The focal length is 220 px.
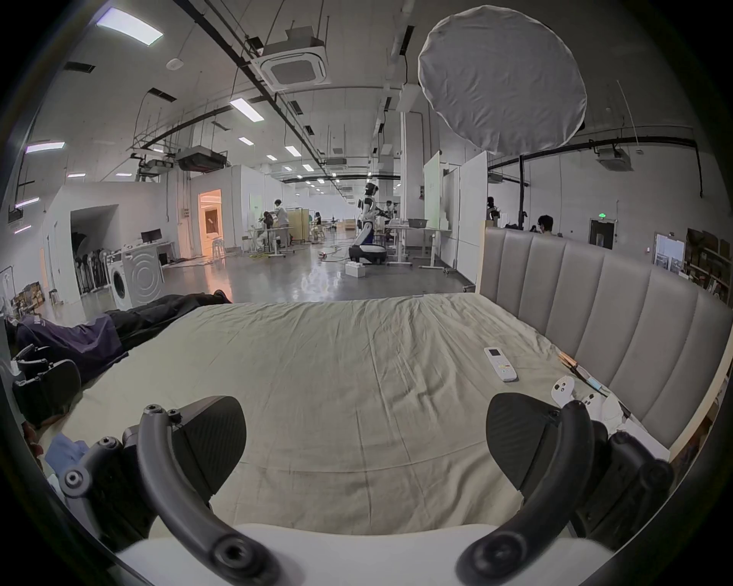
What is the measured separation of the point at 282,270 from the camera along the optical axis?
399.3cm

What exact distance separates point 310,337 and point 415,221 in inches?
135.23

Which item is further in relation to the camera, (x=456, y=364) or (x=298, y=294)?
(x=298, y=294)

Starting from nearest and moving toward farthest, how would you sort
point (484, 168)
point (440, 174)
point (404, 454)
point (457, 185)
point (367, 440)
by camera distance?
point (404, 454)
point (367, 440)
point (484, 168)
point (457, 185)
point (440, 174)

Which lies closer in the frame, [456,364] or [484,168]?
[456,364]

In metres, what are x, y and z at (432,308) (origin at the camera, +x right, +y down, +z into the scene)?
(0.279, 0.066, 0.888)

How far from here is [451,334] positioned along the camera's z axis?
686 mm

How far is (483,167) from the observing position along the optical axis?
211.7cm

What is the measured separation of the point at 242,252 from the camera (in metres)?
6.142

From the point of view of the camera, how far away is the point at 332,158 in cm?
681.4

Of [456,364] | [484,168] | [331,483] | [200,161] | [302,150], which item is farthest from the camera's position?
[302,150]

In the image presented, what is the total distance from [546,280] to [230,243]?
775.1cm

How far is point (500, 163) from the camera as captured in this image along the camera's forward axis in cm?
685.6

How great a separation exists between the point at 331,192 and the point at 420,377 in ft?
24.327

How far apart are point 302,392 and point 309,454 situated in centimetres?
16.5

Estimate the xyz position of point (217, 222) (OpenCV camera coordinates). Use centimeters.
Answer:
(-517.9, -245.7, 608.2)

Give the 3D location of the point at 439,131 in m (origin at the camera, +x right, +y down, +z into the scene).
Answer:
(2.170, -4.840, 5.050)

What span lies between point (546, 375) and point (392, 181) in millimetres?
7377

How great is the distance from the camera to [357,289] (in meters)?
2.744

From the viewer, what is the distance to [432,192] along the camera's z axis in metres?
3.742

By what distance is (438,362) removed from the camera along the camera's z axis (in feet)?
1.793

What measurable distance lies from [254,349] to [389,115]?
7.431 meters

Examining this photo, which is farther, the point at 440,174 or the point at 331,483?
the point at 440,174
